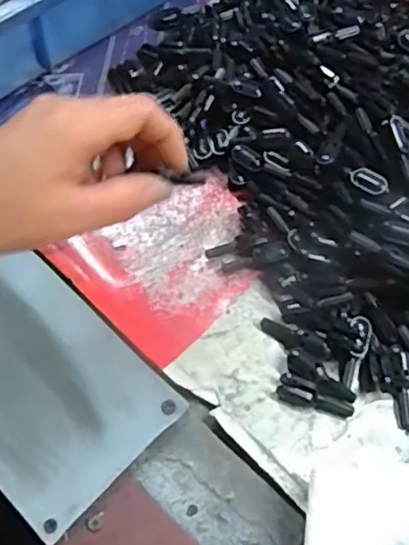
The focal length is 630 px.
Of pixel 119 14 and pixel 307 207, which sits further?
pixel 119 14

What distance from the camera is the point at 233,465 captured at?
0.346 m

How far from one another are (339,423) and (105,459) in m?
0.127

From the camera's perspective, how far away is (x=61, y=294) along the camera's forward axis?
38.1 cm

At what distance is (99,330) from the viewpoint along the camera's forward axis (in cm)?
37.2

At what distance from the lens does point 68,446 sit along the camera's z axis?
1.119 feet

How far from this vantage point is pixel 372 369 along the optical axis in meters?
0.364

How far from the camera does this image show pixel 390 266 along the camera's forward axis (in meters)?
0.359

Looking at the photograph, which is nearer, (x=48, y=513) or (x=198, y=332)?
(x=48, y=513)

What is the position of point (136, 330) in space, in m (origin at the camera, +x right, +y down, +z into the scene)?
(-0.039, 0.032, 0.375)

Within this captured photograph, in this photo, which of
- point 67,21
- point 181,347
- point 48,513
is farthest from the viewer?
point 67,21

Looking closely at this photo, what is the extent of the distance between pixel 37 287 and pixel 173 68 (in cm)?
19.2

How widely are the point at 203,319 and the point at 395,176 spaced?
149mm

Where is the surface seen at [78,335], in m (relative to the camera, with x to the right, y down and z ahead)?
(-0.072, 0.034, 0.369)

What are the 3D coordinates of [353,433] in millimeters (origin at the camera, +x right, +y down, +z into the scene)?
(83, 86, 355)

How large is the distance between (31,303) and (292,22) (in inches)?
10.53

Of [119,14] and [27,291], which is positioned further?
[119,14]

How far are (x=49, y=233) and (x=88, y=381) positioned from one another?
4.07 inches

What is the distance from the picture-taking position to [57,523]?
0.325 m

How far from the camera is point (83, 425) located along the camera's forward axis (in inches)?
13.66

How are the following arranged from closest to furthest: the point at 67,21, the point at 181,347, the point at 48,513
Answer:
the point at 48,513
the point at 181,347
the point at 67,21

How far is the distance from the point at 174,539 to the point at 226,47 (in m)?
0.318

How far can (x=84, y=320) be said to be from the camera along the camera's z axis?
37.4 cm
